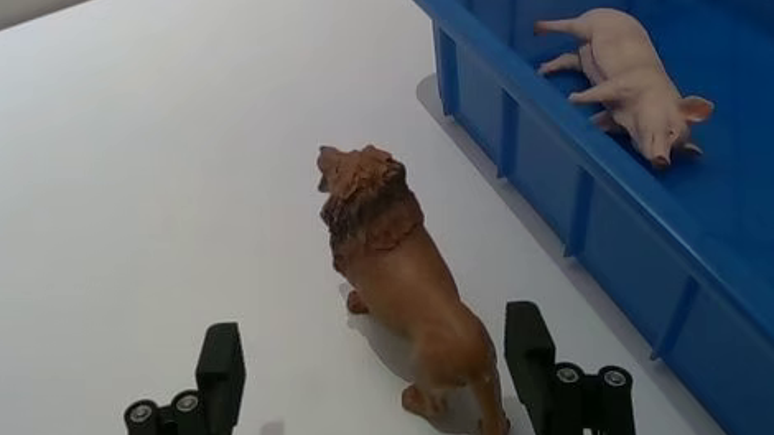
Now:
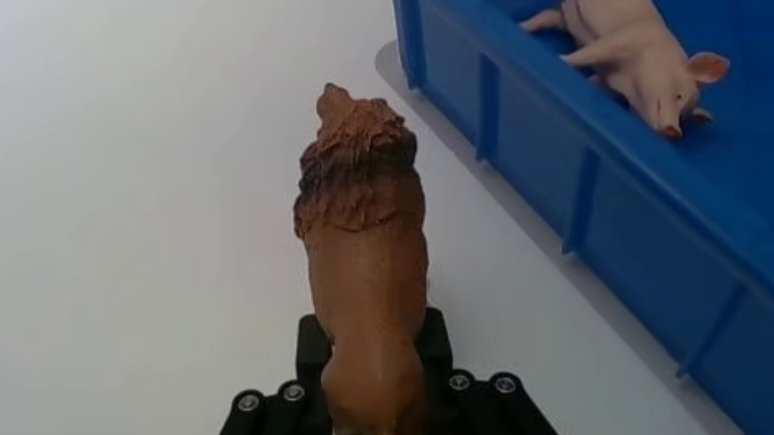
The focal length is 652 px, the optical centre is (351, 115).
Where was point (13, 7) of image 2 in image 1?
[110, 29]
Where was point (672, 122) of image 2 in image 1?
[663, 153]
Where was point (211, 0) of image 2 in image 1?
[278, 31]
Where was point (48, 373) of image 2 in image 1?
[140, 327]
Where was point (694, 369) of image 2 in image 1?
[664, 354]
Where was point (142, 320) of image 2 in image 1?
[216, 291]
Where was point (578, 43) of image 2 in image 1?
[591, 83]
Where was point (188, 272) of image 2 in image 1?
[254, 256]
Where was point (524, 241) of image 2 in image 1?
[534, 247]
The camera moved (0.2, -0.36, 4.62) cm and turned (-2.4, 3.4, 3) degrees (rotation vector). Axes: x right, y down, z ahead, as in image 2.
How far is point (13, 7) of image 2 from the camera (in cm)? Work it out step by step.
Same point in image 1: (110, 29)
Lens distortion: small
Corrected for the turn = (110, 29) rotated by (2.4, -3.4, -3) degrees = (58, 13)
Disparity in x = 58 - 13 = 45 px
Pixels from centre = 58 - 351 = -293 px
Depth = (focal length * move right - pixels from centre * move ahead) / disparity = (652 * 0.2 - (-293) * 4.62) / 45 = (130.4 - (-1353.66)) / 45 = 1484.06 / 45 = 33.0 cm
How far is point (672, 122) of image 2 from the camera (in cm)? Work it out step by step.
Same point in image 1: (663, 153)
Lens distortion: small
Corrected for the turn = (663, 153) rotated by (2.4, -3.4, -3) degrees = (617, 110)
Disparity in x = 617 - 672 = -55 px
Pixels from centre = 617 - 351 = 266 px
Depth = (focal length * move right - pixels from centre * move ahead) / disparity = (652 * 0.2 - 266 * 4.62) / (-55) = (130.4 - 1228.92) / (-55) = -1098.52 / (-55) = 20.0 cm
